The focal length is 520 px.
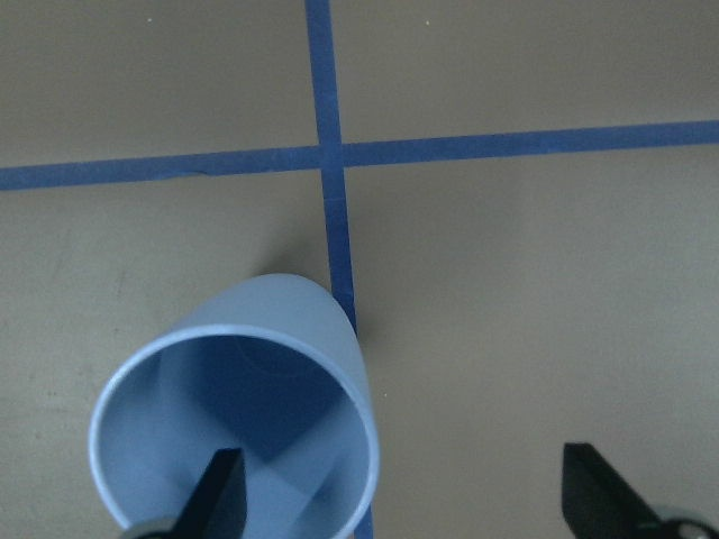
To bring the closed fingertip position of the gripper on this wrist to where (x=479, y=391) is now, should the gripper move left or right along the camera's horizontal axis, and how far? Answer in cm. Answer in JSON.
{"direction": "right", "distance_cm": 4.4}

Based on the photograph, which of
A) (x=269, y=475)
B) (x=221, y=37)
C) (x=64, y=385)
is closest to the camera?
(x=269, y=475)

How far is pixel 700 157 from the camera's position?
22.3cm

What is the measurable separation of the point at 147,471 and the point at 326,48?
16.9 cm

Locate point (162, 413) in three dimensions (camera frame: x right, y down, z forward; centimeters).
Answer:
(-6.7, 4.8, 17.5)

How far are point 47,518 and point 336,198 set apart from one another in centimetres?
22.2

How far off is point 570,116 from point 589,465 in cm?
14.7

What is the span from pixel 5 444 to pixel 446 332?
22.3 centimetres

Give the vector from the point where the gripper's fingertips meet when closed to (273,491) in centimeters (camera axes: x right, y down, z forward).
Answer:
(-4.2, 1.6, 1.5)

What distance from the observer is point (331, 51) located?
0.697 ft

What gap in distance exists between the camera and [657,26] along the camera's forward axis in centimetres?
21.0

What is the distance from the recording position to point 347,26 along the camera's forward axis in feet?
0.689

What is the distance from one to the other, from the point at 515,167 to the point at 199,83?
137 mm

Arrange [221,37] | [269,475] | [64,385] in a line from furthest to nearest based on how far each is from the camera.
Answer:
1. [64,385]
2. [221,37]
3. [269,475]

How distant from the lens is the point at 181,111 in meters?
0.218

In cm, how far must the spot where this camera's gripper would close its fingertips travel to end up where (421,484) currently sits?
11.3

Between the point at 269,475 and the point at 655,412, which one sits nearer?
the point at 269,475

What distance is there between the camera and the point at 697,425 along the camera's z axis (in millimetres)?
253

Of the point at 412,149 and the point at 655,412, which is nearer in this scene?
the point at 412,149

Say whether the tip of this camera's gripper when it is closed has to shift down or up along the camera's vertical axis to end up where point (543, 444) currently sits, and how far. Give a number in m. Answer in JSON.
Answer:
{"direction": "down", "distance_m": 0.027}

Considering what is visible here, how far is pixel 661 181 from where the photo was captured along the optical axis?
226 mm

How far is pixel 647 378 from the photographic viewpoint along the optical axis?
9.74 inches

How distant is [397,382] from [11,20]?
0.736ft

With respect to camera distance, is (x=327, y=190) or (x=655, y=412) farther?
(x=655, y=412)

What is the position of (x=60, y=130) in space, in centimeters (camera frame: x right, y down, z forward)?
(-12.7, -6.0, 22.0)

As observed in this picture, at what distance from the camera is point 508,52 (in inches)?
8.38

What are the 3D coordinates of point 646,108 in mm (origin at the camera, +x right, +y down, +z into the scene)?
(120, -68, 218)
